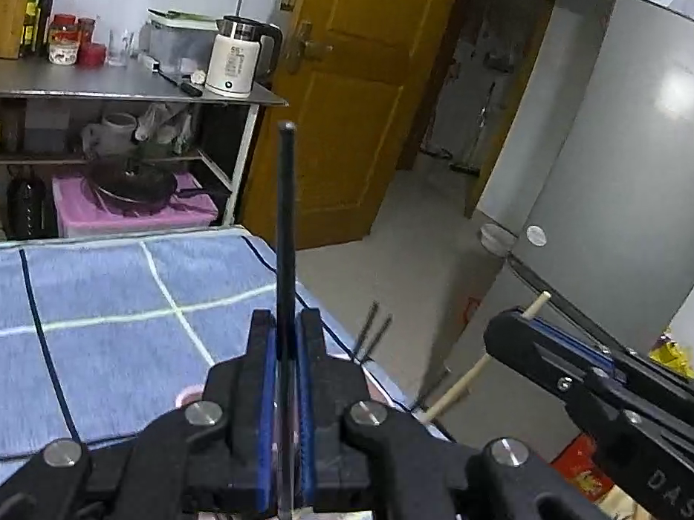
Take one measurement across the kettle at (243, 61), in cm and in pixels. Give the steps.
Physical size ≈ 23.6 cm
Endpoints: (236, 96), (253, 20)
Size in the image = √((253 - 236)² + (96 - 20)²) = 78 px
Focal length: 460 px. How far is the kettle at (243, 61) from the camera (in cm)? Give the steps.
Distance from the camera = focal length · physical size / size in the image = 460 · 23.6 / 78 = 139.2 cm
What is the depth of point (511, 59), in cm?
333.3
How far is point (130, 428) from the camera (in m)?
0.365
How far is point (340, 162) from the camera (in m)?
1.939
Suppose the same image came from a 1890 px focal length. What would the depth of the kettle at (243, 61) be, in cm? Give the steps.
Distance from the camera = focal length · physical size / size in the image = 1890 · 23.6 / 78 = 571.8 cm
